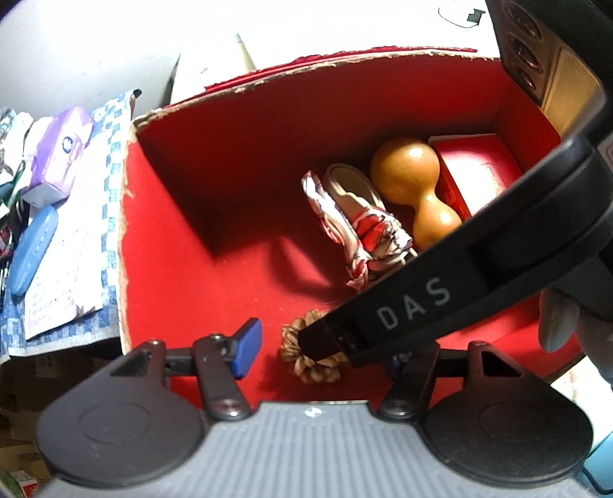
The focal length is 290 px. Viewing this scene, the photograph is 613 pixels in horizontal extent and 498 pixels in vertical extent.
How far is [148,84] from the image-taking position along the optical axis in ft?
1.461

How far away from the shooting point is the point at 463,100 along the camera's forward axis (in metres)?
0.185

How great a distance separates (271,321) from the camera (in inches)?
8.69

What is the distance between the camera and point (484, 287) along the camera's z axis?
0.048 metres

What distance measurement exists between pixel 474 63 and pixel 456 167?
0.295 feet

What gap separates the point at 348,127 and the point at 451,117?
0.314ft

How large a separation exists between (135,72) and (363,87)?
54.1 centimetres

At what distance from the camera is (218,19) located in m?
0.370

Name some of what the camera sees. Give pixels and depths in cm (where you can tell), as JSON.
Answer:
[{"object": "small red carton", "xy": [479, 172], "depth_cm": 20.4}, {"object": "red-lined cardboard box", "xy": [230, 215], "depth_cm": 25.2}, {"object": "brown pine cone", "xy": [307, 374], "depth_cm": 17.9}, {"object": "knotted red-and-white scarf", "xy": [360, 226], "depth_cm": 20.1}, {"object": "blue case", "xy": [33, 249]}, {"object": "tan wooden gourd", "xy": [410, 184], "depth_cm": 20.5}]

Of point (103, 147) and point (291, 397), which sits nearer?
point (291, 397)

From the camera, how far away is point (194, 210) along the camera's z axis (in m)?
0.218

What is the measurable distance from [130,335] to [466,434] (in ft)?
0.394

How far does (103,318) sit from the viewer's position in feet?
0.814

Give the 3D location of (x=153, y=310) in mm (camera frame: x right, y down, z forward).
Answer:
(-80, 27, 122)

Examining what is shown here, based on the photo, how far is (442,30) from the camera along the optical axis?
0.356 metres

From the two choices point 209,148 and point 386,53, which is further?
point 209,148

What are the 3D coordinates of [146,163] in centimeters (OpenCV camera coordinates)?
(-10.5, -5.7, 14.8)
